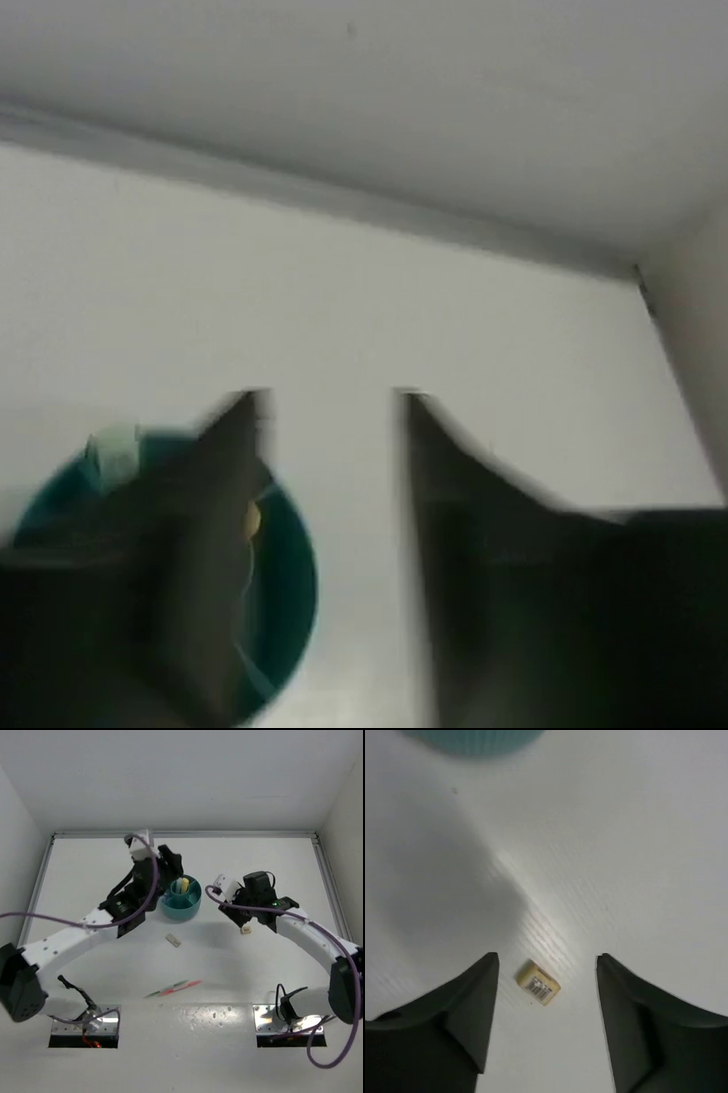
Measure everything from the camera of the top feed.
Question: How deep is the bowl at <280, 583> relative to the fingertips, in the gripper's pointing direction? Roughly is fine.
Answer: approximately 5cm

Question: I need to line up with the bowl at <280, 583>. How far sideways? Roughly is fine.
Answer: 4cm to the left

